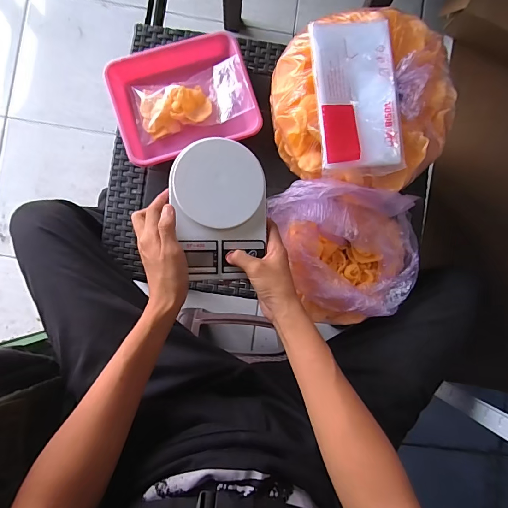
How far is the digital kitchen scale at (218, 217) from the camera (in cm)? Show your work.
Edges: (217, 137), (217, 279)
Actual size ~ 18.5 cm
Size in the image = 279 - 137 = 142 px
Focal length ~ 340 px
Distance = focal length * actual size / size in the image = 340 * 18.5 / 142 = 44.3 cm
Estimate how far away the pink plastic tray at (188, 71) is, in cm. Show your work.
Edges: (116, 117), (249, 78)
Actual size ~ 23.0 cm
Size in the image = sqrt((249 - 116)**2 + (117 - 78)**2) = 139 px
Distance = focal length * actual size / size in the image = 340 * 23.0 / 139 = 56.3 cm
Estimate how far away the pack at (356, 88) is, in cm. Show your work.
Edges: (355, 22), (371, 173)
Actual size ~ 20.9 cm
Size in the image = sqrt((371 - 355)**2 + (173 - 22)**2) = 152 px
Distance = focal length * actual size / size in the image = 340 * 20.9 / 152 = 46.7 cm
